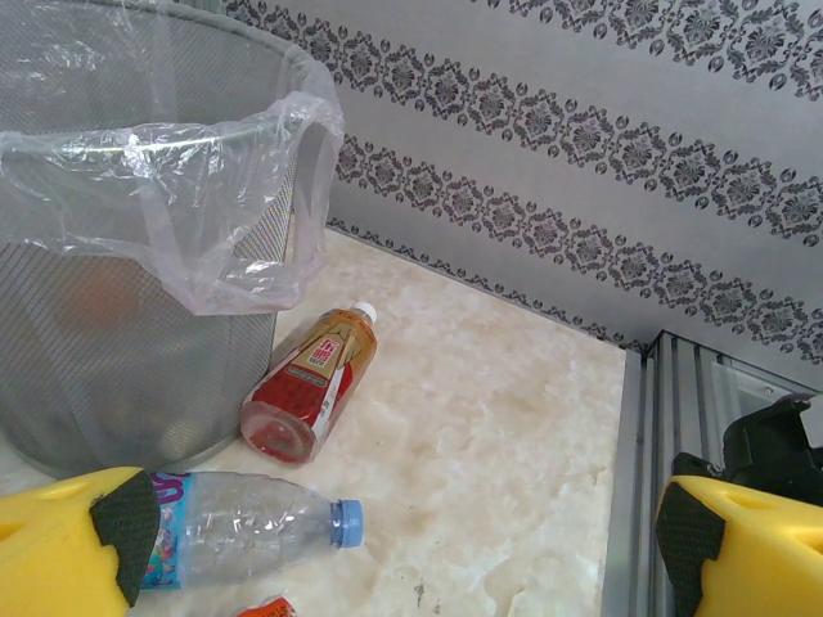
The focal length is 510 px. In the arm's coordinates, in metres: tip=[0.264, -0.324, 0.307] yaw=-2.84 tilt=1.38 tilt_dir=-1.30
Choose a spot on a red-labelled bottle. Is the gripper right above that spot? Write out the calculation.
Red-labelled bottle: at (289, 414)
Going straight down, the gripper lands: below the picture
Gap right in the picture ≈ -0.046 m
Gap up in the picture ≈ 0.201 m
Picture right, in the arm's axes = (cos(yaw), sin(yaw)) = (cos(-2.84), sin(-2.84)) = (-0.955, -0.297)
Picture up, in the arm's axes = (-sin(yaw), cos(yaw)) = (0.297, -0.955)
Move = gap right × picture right + gap up × picture up = -0.046 × (-0.955, -0.297) + 0.201 × (0.297, -0.955) = (0.104, -0.178) m
Goal = tip + move = (0.264, -0.324) + (0.104, -0.178) = (0.368, -0.502) m
Distance to move = √(0.104² + (-0.178)²) = 0.206 m
Lined up (within 0.02 m)? 0.206 ≥ 0.02, so no
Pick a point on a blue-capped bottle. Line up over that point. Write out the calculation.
Blue-capped bottle: at (233, 527)
Going straight down, the gripper lands: below the picture
Gap right in the picture ≈ -0.065 m
Gap up in the picture ≈ 0.115 m
Picture right, in the arm's axes = (cos(yaw), sin(yaw)) = (cos(-2.84), sin(-2.84)) = (-0.955, -0.297)
Picture up, in the arm's axes = (-sin(yaw), cos(yaw)) = (0.297, -0.955)
Move = gap right × picture right + gap up × picture up = -0.065 × (-0.955, -0.297) + 0.115 × (0.297, -0.955) = (0.096, -0.091) m
Goal = tip + move = (0.264, -0.324) + (0.096, -0.091) = (0.360, -0.415) m
Distance to move = √(0.096² + (-0.091)²) = 0.132 m
Lined up to begin with (within 0.02 m)? 0.132 ≥ 0.02, so no
